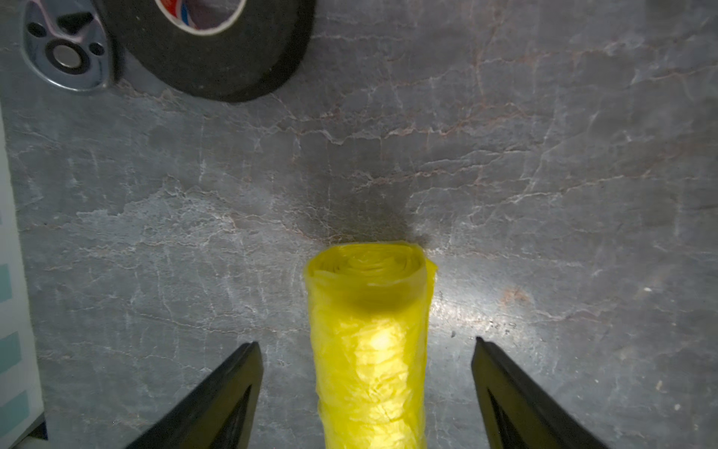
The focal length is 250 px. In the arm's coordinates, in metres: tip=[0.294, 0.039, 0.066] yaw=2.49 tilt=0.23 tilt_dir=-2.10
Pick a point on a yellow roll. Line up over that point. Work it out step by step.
Yellow roll: at (370, 283)
Spot straight below the gripper: (363, 333)
Offset right in the image ≈ 0.003 m
Offset up in the image ≈ 0.020 m
Image right, in the arm's axes = (cos(yaw), sin(yaw)) = (cos(2.49), sin(2.49)) = (-0.795, 0.606)
Image up, in the arm's axes = (-sin(yaw), cos(yaw)) = (-0.606, -0.795)
Move = offset right × image right + offset up × image up = 0.003 × (-0.795, 0.606) + 0.020 × (-0.606, -0.795) = (-0.015, -0.014) m
Goal = tip + move = (0.294, 0.039) + (-0.015, -0.014) = (0.279, 0.025) m
Distance to move = √((-0.015)² + (-0.014)²) = 0.021 m
Already lined up (within 0.02 m)? 0.021 ≥ 0.02, so no
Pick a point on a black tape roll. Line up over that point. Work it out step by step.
Black tape roll: at (233, 64)
Spot straight below the gripper: (363, 333)
Offset right in the image ≈ -0.055 m
Offset up in the image ≈ 0.107 m
Image right, in the arm's axes = (cos(yaw), sin(yaw)) = (cos(2.49), sin(2.49)) = (-0.795, 0.606)
Image up, in the arm's axes = (-sin(yaw), cos(yaw)) = (-0.606, -0.795)
Move = offset right × image right + offset up × image up = -0.055 × (-0.795, 0.606) + 0.107 × (-0.606, -0.795) = (-0.021, -0.118) m
Goal = tip + move = (0.294, 0.039) + (-0.021, -0.118) = (0.273, -0.079) m
Distance to move = √((-0.021)² + (-0.118)²) = 0.120 m
Already lined up (within 0.02 m)? 0.120 ≥ 0.02, so no
